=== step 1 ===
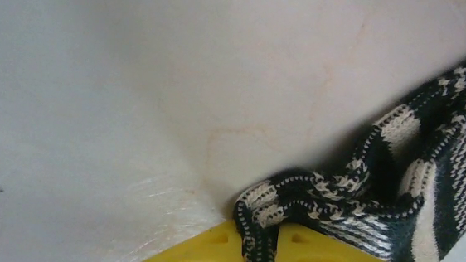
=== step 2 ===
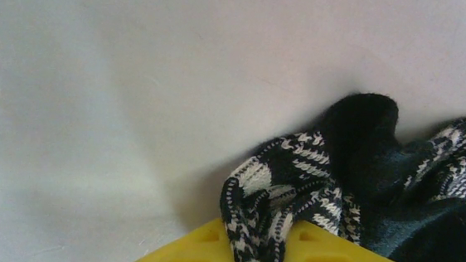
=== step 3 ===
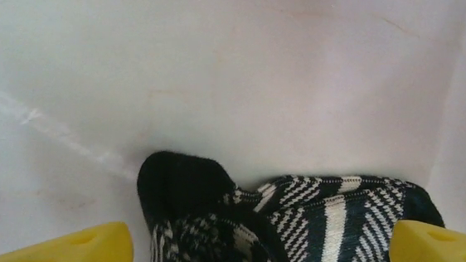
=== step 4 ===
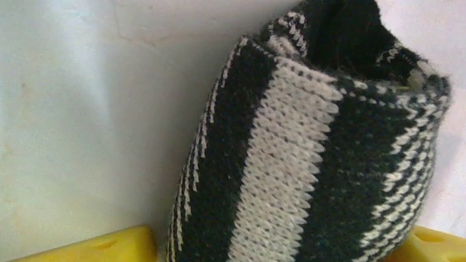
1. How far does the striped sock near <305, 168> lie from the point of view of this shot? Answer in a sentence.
The distance between the lens and the striped sock near <305, 168> is 5.6 cm.
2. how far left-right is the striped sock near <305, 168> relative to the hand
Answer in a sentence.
The side offset from the fingertips to the striped sock near <305, 168> works out to 0.7 cm right.
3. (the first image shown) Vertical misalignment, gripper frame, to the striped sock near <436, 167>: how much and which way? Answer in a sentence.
In the gripper's own frame, the striped sock near <436, 167>'s up/down displacement from the approach line is 1.9 cm up.
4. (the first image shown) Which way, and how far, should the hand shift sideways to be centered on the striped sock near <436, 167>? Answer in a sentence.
The off-center distance of the striped sock near <436, 167> from the gripper centerline is 5.0 cm right.
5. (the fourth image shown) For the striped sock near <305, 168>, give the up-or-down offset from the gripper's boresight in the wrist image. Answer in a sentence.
The vertical component of the striped sock near <305, 168>'s offset from the gripper axis, in the wrist image, is 4.0 cm up.
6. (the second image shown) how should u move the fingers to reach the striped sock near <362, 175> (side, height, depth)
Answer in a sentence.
Reaching the striped sock near <362, 175> means the fingers travel 3.0 cm right, 1.6 cm up and 0.9 cm forward.
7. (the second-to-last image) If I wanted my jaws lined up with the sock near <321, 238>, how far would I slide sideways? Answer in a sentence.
To line the gripper up with the sock near <321, 238>, it needs to move 3.2 cm right.
